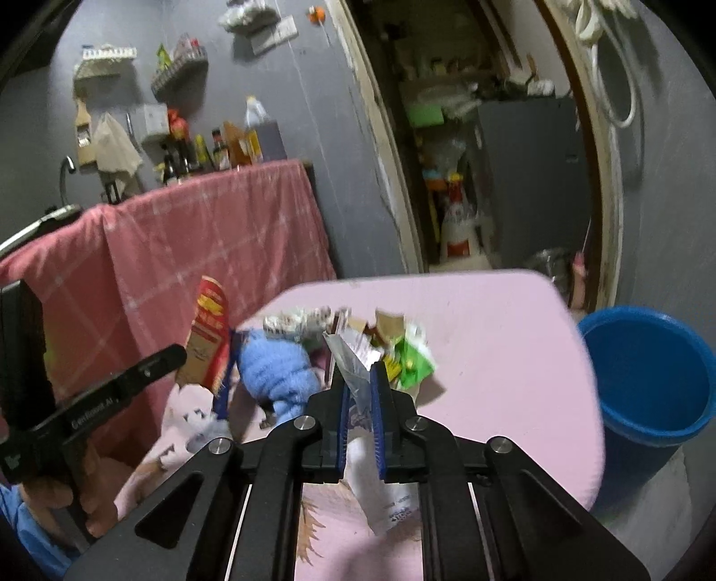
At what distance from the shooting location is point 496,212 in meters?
1.010

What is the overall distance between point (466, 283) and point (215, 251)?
0.396 meters

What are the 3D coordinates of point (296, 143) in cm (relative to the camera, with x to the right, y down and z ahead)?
(-18.1, -47.7, 74.0)

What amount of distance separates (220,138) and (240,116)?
3.96 inches

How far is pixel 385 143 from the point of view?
688 mm

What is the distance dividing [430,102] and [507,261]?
125.5 cm

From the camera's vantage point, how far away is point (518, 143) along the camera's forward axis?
0.818 meters

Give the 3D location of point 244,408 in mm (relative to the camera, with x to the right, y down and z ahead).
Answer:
(-106, 106, 233)

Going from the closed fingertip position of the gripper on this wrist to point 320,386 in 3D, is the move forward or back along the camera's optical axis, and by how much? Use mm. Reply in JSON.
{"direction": "forward", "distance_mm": 87}

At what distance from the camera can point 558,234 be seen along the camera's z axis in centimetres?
92.3

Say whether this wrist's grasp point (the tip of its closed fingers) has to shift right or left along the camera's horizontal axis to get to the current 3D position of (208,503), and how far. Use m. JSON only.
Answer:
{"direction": "left", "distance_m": 0.033}

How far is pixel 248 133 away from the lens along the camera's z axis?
623 mm

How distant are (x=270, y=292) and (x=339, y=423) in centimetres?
49.0

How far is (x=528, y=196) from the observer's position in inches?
35.67

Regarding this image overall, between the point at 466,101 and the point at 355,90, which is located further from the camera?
the point at 466,101

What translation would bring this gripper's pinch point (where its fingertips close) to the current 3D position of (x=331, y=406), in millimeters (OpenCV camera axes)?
(-9, -1, -43)

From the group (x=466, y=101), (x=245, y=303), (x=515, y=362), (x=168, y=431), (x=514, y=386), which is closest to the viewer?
(x=514, y=386)

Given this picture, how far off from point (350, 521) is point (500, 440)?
12.8cm

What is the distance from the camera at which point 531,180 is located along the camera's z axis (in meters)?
0.870

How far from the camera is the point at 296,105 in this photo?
26.56 inches

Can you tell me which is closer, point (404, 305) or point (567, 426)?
point (567, 426)

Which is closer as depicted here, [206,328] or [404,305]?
[206,328]

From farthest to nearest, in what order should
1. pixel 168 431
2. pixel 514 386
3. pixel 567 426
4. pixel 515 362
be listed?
pixel 168 431
pixel 515 362
pixel 514 386
pixel 567 426

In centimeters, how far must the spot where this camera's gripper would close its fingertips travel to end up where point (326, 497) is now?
9.4

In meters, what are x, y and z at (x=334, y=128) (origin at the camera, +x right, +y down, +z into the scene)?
(-0.061, -0.494, 0.692)

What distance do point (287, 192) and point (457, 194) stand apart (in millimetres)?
1234

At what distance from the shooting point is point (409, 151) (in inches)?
53.93
